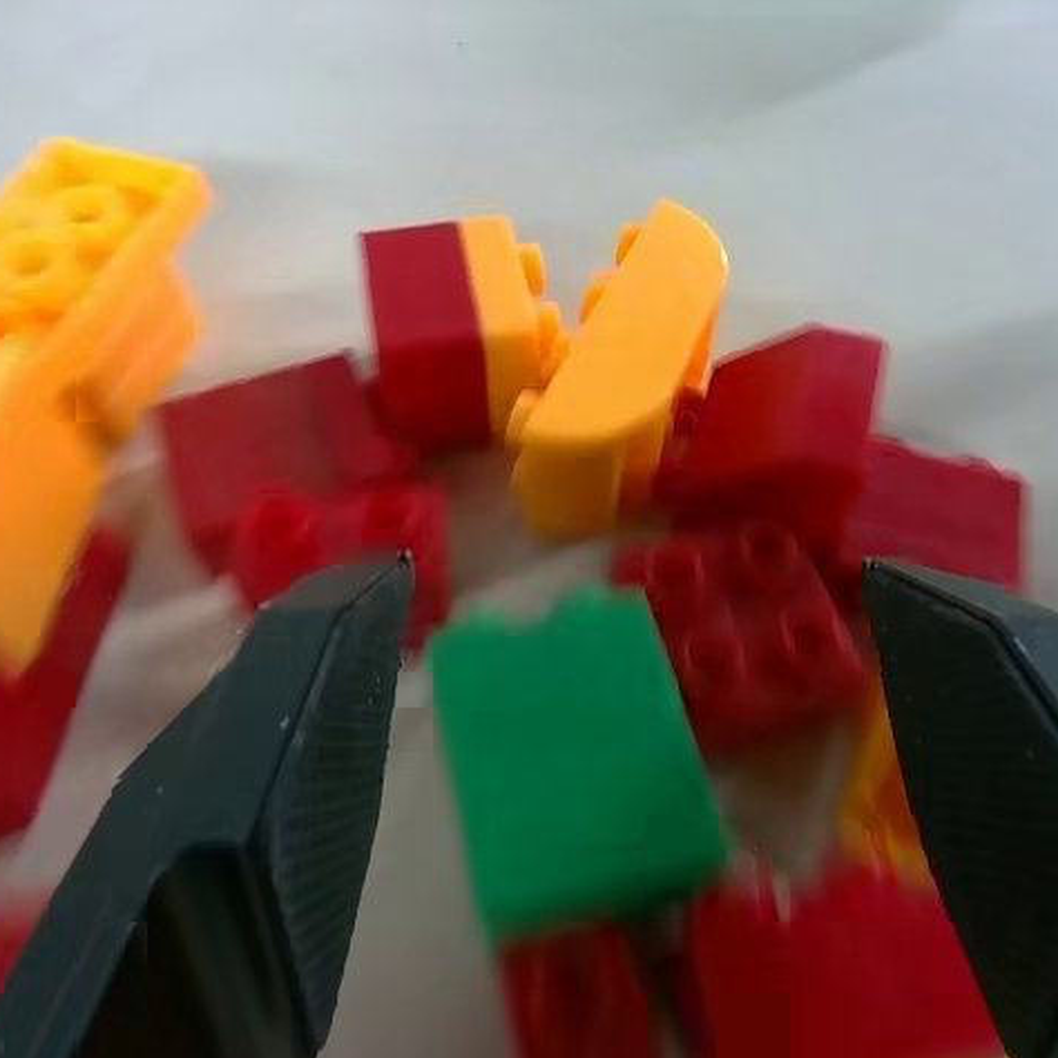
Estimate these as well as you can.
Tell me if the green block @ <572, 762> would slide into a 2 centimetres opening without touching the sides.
no
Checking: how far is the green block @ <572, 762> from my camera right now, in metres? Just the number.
0.112
